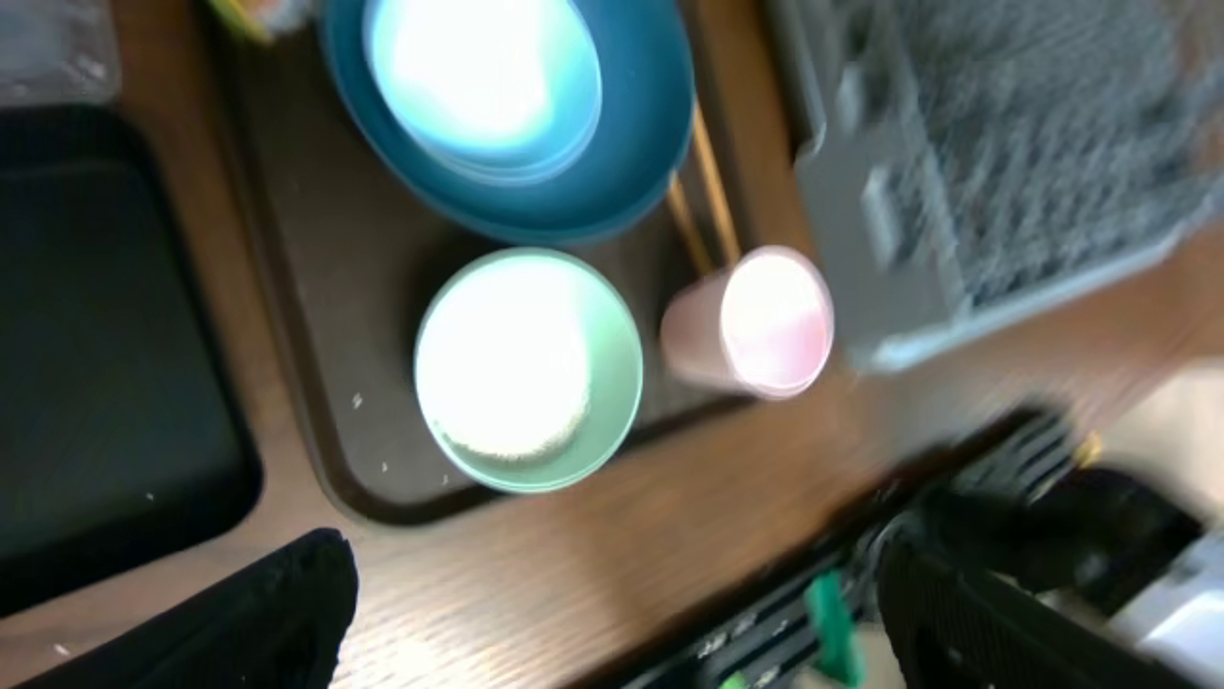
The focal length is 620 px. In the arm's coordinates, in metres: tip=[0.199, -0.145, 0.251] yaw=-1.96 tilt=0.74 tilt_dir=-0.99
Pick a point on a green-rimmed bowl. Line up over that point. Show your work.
Green-rimmed bowl: at (530, 368)
Spot straight below the gripper: (384, 468)
Offset right in the picture ≈ 0.073 m
Offset up in the picture ≈ 0.055 m
Picture right, in the arm's axes = (cos(yaw), sin(yaw)) = (cos(-1.96), sin(-1.96)) = (-0.379, -0.925)
Picture up, in the arm's axes = (-sin(yaw), cos(yaw)) = (0.925, -0.379)
Move = offset right × picture right + offset up × picture up = 0.073 × (-0.379, -0.925) + 0.055 × (0.925, -0.379) = (0.023, -0.088) m
Target = tip + move = (0.199, -0.145) + (0.023, -0.088) = (0.222, -0.233) m
Length of the move = √(0.023² + (-0.088)²) = 0.091 m
Lined up before moving (within 0.02 m)? 0.091 ≥ 0.02, so no
